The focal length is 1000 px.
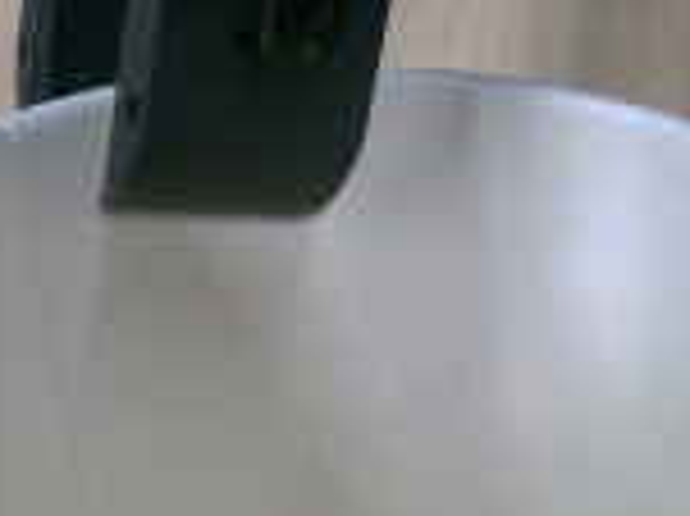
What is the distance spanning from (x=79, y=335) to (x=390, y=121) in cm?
3.7

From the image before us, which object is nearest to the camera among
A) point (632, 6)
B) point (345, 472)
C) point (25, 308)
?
point (25, 308)

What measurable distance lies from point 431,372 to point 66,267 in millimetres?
39

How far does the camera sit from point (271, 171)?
0.079 meters

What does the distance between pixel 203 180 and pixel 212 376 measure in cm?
3.2

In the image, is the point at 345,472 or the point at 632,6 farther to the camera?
the point at 632,6

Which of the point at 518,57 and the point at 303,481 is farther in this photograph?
the point at 518,57

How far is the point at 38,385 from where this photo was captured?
3.65 inches

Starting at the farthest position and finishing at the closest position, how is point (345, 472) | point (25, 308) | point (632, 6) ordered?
point (632, 6)
point (345, 472)
point (25, 308)

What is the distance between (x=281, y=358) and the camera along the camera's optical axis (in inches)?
4.14

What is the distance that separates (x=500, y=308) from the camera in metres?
0.100

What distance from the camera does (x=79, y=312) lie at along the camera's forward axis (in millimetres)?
94

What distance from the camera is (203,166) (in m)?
0.077

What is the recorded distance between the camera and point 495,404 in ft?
0.336

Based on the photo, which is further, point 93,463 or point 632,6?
point 632,6

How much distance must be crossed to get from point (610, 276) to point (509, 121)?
0.056 ft

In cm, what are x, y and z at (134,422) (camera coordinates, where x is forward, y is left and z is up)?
(10.1, 2.2, -1.7)

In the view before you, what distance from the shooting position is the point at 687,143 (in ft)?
0.296

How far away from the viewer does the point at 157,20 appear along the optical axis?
7.3 centimetres

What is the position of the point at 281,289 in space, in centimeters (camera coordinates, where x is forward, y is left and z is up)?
(10.3, 0.7, -0.3)

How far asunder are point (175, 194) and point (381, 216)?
0.027 meters

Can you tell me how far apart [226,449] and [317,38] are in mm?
50

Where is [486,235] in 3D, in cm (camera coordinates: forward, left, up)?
(9.9, -1.3, 0.2)
